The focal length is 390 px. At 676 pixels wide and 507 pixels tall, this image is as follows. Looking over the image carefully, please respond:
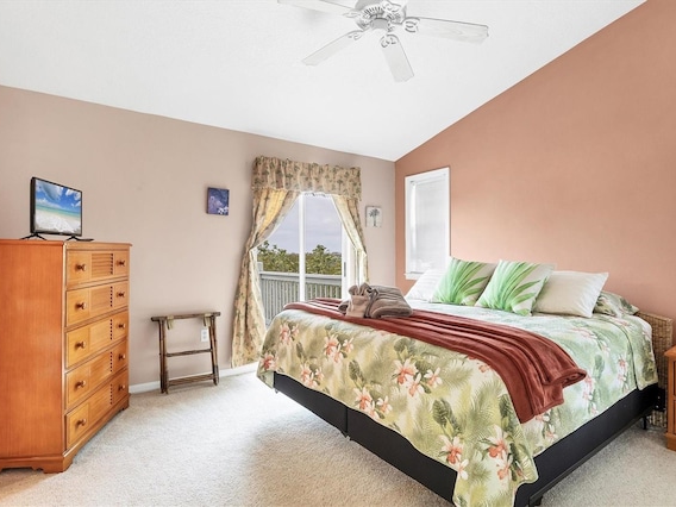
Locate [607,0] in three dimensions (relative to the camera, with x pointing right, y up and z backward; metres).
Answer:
(2.02, 1.89, -2.88)

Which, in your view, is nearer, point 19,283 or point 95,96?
point 19,283

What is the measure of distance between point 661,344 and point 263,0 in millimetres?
3560

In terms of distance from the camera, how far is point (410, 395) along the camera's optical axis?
179 cm

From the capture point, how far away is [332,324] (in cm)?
246

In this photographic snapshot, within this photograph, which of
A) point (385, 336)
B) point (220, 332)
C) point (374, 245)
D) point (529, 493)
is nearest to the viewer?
point (529, 493)

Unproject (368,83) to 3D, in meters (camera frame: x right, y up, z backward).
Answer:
(0.27, 1.52, -3.47)

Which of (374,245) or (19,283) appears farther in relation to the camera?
(374,245)

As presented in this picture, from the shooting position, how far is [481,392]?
5.04ft

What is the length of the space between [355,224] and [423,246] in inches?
35.8

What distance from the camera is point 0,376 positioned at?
210cm

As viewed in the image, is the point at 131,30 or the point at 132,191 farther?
the point at 132,191

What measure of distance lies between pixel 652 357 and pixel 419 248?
265 cm

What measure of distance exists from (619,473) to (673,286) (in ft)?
4.88

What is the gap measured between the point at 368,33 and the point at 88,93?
2210 mm

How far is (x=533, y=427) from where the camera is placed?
5.25ft

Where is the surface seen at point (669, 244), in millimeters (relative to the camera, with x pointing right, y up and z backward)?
(2414, 65, -2787)

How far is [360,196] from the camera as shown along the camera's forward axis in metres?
4.64

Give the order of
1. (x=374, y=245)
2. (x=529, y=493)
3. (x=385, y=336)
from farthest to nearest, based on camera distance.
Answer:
(x=374, y=245) > (x=385, y=336) > (x=529, y=493)

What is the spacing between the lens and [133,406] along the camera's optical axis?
3.04 meters

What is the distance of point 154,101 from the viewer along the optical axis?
327 cm

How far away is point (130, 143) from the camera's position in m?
3.32

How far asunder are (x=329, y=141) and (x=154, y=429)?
10.4 ft
